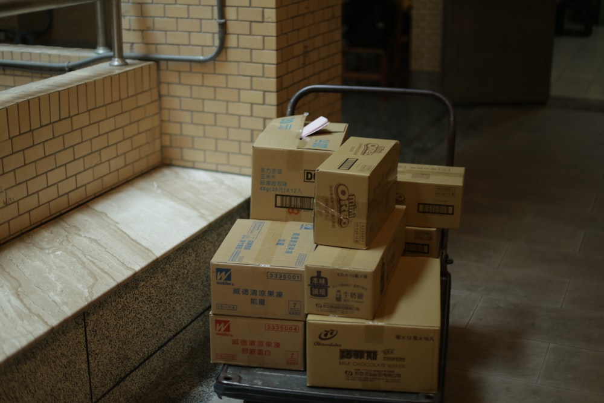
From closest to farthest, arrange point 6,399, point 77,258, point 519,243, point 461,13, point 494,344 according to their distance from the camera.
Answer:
point 6,399
point 77,258
point 494,344
point 519,243
point 461,13

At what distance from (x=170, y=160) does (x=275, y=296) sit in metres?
1.64

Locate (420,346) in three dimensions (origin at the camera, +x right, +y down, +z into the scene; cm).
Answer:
(35, 43, 210)

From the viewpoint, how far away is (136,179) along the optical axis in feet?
11.4

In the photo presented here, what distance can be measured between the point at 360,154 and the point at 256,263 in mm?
490

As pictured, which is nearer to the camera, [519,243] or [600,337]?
[600,337]

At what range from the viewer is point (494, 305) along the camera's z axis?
3.49 meters

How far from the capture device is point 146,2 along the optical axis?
3428 millimetres

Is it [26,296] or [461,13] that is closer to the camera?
[26,296]

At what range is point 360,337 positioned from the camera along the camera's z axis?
6.97 feet

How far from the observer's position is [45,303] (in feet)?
7.63

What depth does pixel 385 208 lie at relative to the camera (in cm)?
237

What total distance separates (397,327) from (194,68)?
1.87 meters

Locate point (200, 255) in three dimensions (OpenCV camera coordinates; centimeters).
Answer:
(-44, 23, 305)

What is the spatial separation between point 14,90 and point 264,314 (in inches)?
57.2

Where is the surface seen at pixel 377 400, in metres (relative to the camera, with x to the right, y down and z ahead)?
(0.22, 0.59, 2.12)

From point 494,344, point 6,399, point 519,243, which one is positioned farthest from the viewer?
point 519,243

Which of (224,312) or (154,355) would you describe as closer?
(224,312)

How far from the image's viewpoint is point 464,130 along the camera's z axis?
6.51 m

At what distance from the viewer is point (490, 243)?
4188 mm

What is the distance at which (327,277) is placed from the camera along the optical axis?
2115mm

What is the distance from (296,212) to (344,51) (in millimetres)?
5630

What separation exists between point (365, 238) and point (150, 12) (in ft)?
6.11
